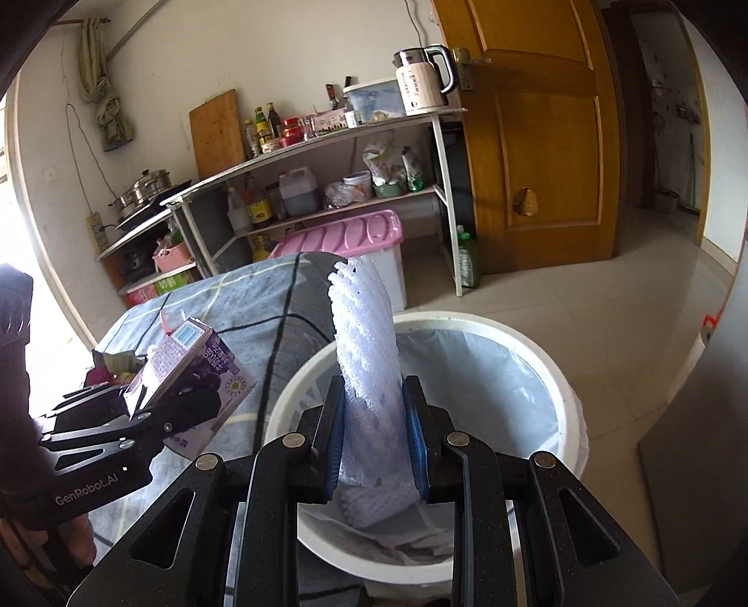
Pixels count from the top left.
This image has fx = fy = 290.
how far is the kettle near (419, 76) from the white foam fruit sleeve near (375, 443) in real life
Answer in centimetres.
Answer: My estimate is 95.1 centimetres.
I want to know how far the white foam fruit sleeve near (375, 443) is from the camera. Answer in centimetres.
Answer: Close to 9.6 centimetres.
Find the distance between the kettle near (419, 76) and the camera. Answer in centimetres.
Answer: I'd estimate 64.2 centimetres.
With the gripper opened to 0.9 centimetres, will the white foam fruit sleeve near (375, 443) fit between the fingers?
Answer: no
